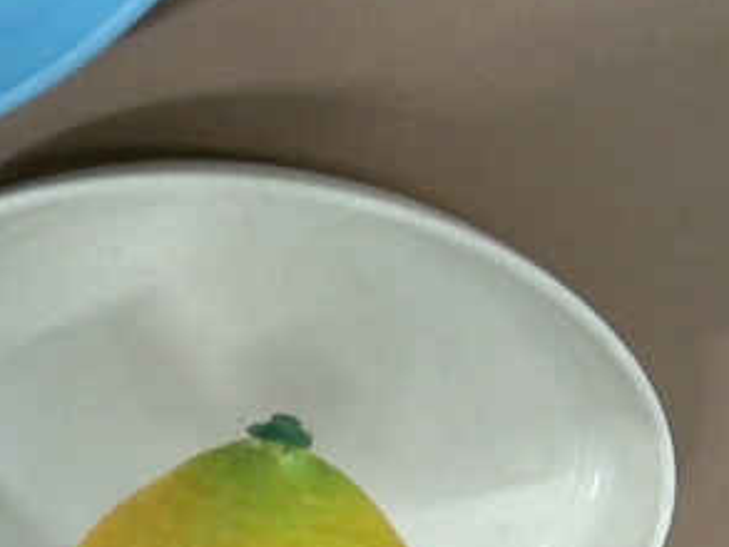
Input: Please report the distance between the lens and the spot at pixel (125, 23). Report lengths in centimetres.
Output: 13.3 cm
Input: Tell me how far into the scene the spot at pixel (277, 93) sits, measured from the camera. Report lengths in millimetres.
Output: 170 mm
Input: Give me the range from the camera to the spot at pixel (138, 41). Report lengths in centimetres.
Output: 16.1 cm
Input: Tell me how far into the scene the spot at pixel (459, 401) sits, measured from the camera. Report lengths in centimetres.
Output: 20.3 cm
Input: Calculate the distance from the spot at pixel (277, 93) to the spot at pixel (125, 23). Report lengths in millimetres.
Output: 41 mm
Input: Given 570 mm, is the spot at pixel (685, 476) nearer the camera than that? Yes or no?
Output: yes
